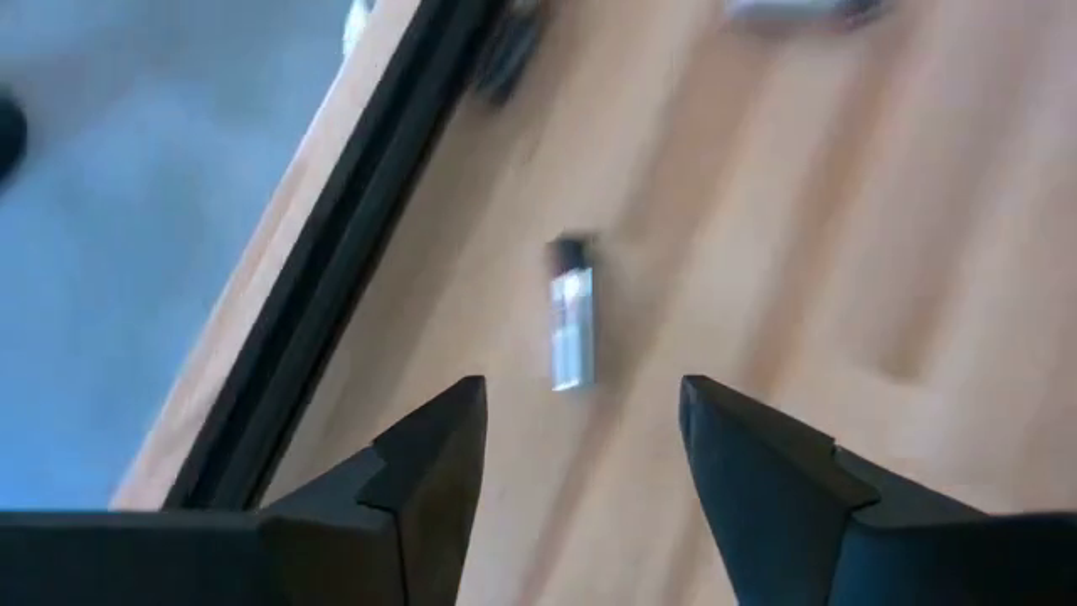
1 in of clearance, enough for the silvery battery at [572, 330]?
Yes

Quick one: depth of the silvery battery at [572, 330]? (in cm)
The distance from the camera to the silvery battery at [572, 330] is 18.0 cm.

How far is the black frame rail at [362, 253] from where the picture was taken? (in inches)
Along the camera's viewing axis, the black frame rail at [362, 253] is 6.7 in out.

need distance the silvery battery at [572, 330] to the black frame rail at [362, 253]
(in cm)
Straight-line distance, the silvery battery at [572, 330] to the black frame rail at [362, 253]: 7.2 cm.

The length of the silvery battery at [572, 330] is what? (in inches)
The longest side of the silvery battery at [572, 330] is approximately 2.0 in.

